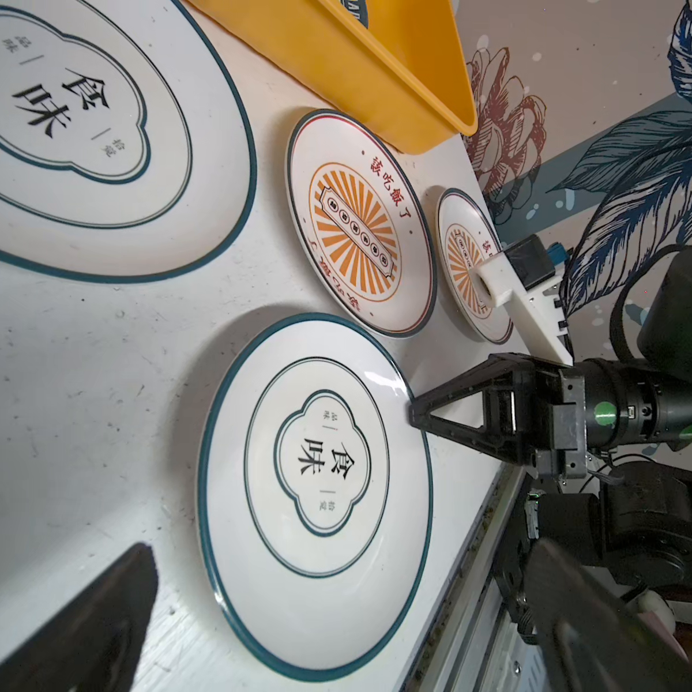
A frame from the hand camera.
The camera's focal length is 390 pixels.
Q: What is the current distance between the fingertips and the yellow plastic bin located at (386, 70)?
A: 31.5cm.
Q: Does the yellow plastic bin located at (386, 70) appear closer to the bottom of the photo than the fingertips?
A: No.
